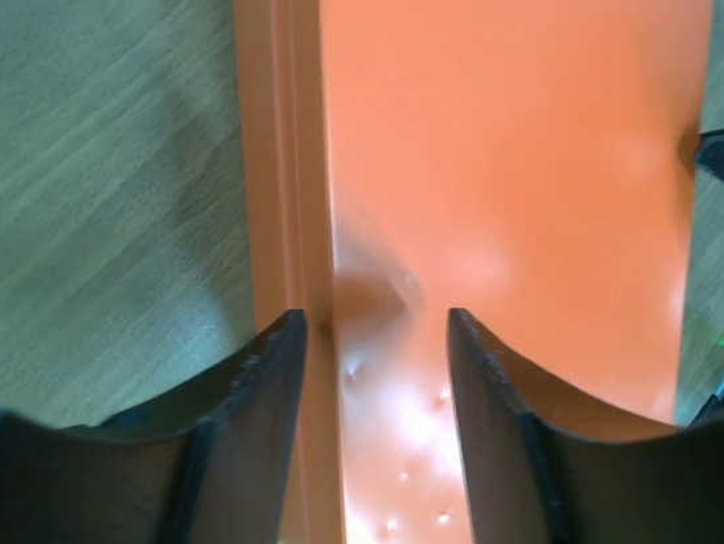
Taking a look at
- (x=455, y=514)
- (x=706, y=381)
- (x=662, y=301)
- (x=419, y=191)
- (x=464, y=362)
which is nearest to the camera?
(x=464, y=362)

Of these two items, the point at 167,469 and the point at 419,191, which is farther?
the point at 419,191

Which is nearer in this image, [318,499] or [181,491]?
[181,491]

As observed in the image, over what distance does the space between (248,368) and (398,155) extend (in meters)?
0.079

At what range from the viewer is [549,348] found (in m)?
0.190

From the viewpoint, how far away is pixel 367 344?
6.17 inches

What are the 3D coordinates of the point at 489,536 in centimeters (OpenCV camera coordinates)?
(2.4, 5.0, 9.7)

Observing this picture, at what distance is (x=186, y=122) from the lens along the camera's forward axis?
19.3 cm

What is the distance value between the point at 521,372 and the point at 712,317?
391 mm

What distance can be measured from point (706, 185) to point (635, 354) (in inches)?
8.47

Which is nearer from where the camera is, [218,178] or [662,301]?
[218,178]

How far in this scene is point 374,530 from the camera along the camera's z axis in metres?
0.165

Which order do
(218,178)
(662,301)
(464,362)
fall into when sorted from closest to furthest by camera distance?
(464,362) → (218,178) → (662,301)

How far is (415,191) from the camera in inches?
6.12

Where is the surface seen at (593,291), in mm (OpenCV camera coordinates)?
(89, 7, 197)

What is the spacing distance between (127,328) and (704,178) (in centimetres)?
38.1

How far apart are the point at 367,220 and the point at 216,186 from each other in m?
0.080

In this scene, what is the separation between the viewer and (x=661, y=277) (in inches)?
8.72

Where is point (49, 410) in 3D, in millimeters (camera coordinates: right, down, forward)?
(-113, 50, 190)

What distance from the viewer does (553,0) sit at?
0.159 m

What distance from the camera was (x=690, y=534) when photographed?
4.0 cm

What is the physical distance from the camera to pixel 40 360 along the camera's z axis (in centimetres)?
18.6

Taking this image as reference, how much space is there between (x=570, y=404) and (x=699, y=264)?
1.204 ft
